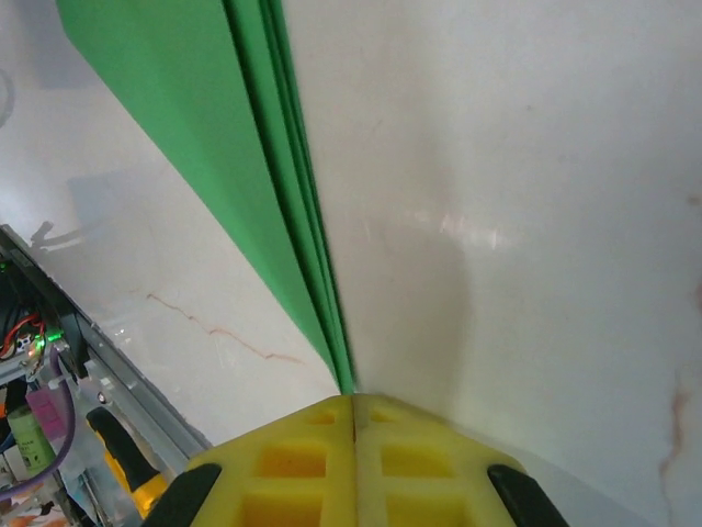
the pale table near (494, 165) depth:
6 centimeters
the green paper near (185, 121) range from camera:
10 centimeters
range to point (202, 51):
9 centimeters
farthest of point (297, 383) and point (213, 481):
point (297, 383)
